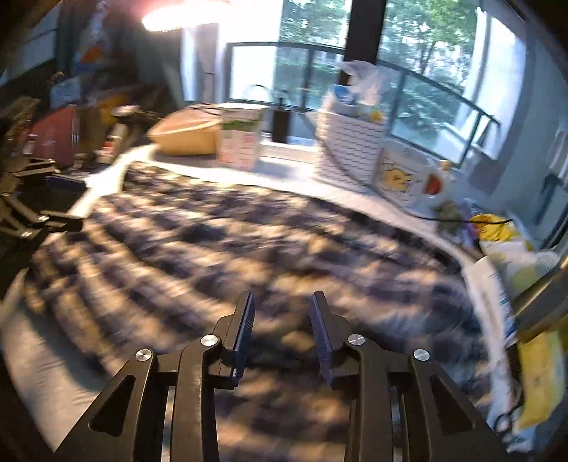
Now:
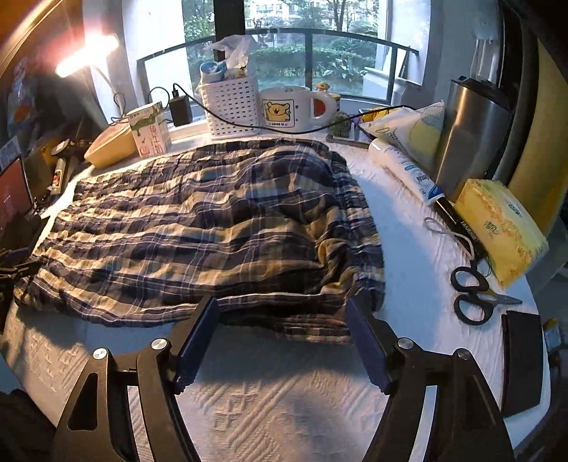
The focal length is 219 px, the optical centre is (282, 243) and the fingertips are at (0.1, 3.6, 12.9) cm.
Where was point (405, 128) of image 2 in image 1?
[519, 265]
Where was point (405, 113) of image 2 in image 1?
[523, 250]
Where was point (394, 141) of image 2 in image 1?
[501, 268]
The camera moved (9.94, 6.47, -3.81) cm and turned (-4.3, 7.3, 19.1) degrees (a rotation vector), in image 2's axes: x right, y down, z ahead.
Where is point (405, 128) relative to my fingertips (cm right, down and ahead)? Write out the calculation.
Match in image 1: (519, 265)
Lens distortion: too large to triangulate
Estimated depth ≈ 20.8 cm
Right of the camera ≈ 14.9 cm
Down from the camera ≈ -13.9 cm
Offset = (right, down, depth) - fingertips = (14.9, -13.9, 20.8) - (0.1, 3.6, 12.9) = (14.8, -17.5, 7.9) cm
Between the fingers? no
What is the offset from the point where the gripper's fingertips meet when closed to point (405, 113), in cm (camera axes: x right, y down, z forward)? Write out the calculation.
Match in image 1: (523, 250)
Lens distortion: too large to triangulate
Estimated depth ≈ 20.1 cm
Right of the camera ≈ 14.9 cm
Down from the camera ≈ -15.7 cm
Offset = (right, down, depth) - fingertips = (14.9, -15.7, 20.1) - (0.1, 3.6, 12.9) = (14.8, -19.3, 7.2) cm
Between the fingers? no
